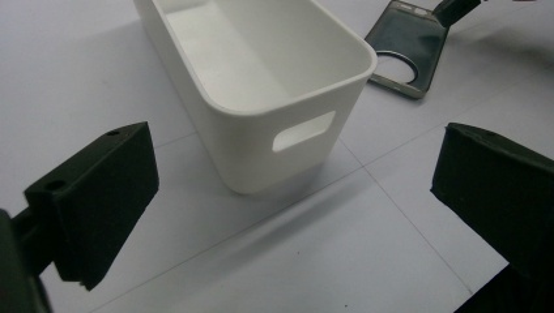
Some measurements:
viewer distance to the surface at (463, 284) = 18.0 cm
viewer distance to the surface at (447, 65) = 30.6 cm
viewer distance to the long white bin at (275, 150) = 16.1 cm
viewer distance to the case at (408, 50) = 31.5 cm
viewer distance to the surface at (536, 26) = 36.2 cm
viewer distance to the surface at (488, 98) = 28.1 cm
